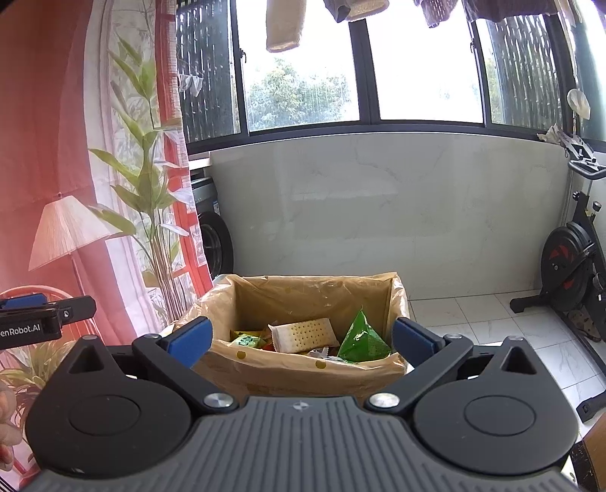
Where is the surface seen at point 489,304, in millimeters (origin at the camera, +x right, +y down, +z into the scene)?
(1154, 333, 1432)

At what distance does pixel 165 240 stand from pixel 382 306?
0.65m

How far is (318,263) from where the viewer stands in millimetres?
1650

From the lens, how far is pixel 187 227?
0.88m

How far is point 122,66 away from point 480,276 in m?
1.98

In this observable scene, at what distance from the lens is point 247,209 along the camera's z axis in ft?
5.26

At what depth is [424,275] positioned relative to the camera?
157.3 cm

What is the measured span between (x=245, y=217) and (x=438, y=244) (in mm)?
1129

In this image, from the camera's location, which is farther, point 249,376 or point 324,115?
point 324,115

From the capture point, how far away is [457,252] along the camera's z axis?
148.4 centimetres

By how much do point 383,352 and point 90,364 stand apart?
0.36m

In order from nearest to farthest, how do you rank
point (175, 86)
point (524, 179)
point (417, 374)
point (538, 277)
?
point (417, 374), point (175, 86), point (524, 179), point (538, 277)

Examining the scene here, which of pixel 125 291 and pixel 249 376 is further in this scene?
pixel 125 291

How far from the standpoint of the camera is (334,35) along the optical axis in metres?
1.29

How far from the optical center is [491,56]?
1.14 metres

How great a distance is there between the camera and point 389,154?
4.480ft

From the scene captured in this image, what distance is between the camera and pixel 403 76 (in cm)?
132.1

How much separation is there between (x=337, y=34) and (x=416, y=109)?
0.65m

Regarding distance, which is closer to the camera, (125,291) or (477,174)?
(125,291)

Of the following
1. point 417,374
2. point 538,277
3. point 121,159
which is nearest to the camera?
point 417,374

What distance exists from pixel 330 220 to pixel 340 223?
0.06 m

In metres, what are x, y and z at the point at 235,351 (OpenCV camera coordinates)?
(-0.074, 0.114, 0.298)

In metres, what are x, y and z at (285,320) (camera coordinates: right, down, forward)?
(-0.027, 0.123, 0.486)
